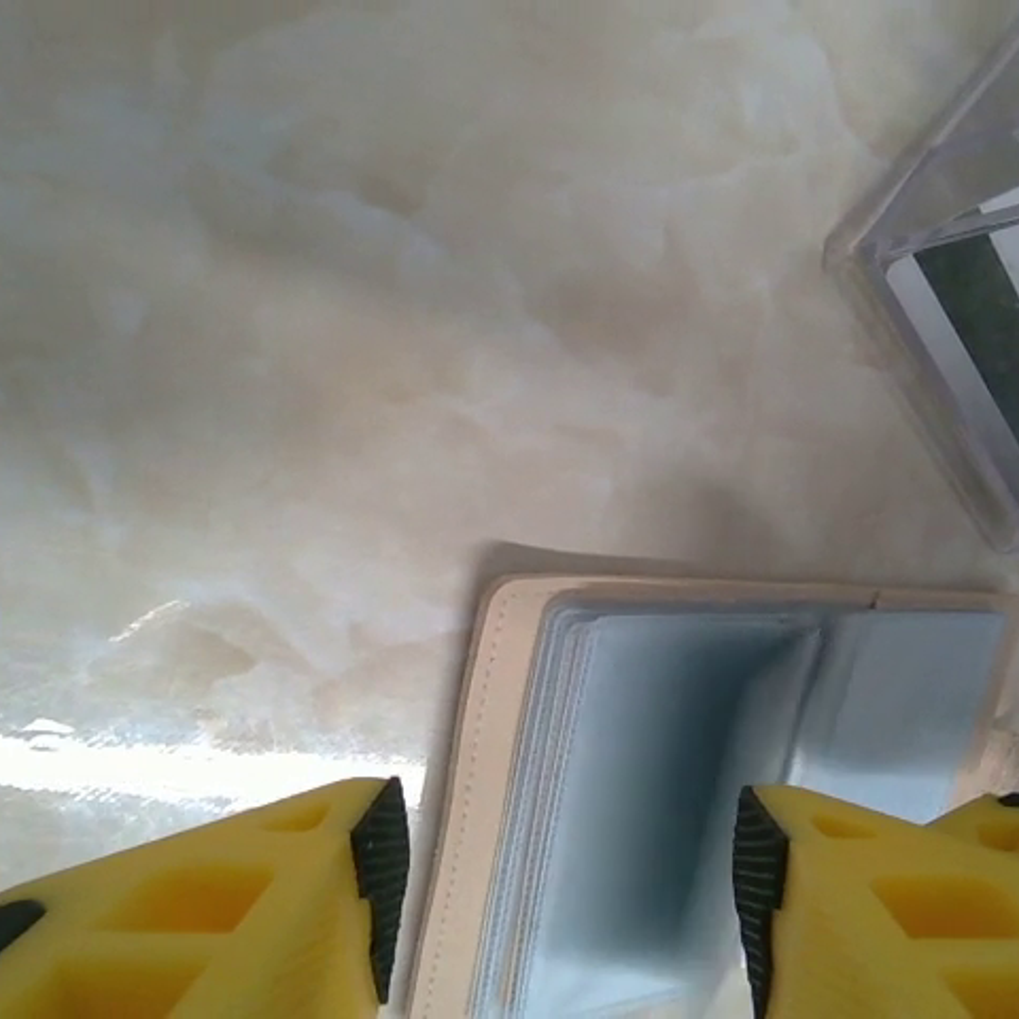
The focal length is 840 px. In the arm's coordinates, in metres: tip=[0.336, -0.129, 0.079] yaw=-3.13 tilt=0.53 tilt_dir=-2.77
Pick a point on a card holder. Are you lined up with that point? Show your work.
Card holder: at (665, 786)
Where the gripper would land: (395, 619)
Error right in the image ≈ 0.052 m
Error up in the image ≈ -0.044 m
Image right, in the arm's axes = (cos(yaw), sin(yaw)) = (cos(-3.13), sin(-3.13)) = (-1.000, -0.012)
Image up, in the arm's axes = (-sin(yaw), cos(yaw)) = (0.012, -1.000)
Move = error right × image right + error up × image up = 0.052 × (-1.000, -0.012) + (-0.044) × (0.012, -1.000) = (-0.053, 0.043) m
Goal = tip + move = (0.336, -0.129) + (-0.053, 0.043) = (0.283, -0.086) m
Length of the move = √((-0.053)² + 0.043²) = 0.068 m
Lined up (within 0.02 m)? 0.068 ≥ 0.02, so no
